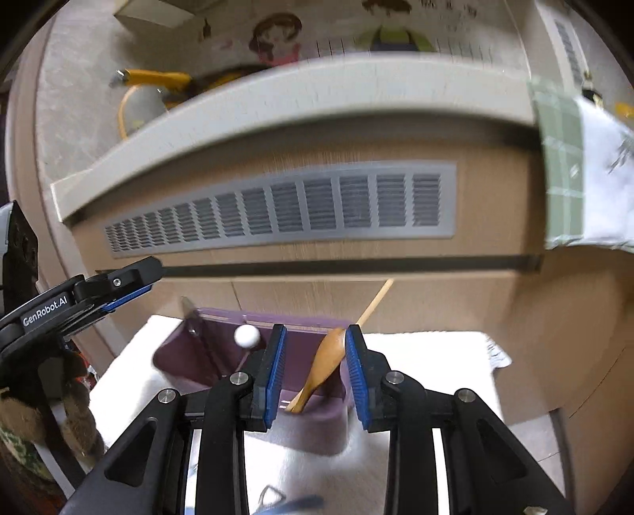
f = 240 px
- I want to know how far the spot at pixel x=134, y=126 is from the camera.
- around 490 mm
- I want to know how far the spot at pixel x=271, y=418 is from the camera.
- around 68 mm
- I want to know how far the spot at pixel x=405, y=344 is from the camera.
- around 294 mm
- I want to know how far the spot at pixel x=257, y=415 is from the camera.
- around 63 mm
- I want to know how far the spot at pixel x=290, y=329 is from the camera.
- around 209 mm
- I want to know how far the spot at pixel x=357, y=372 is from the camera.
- around 82 mm
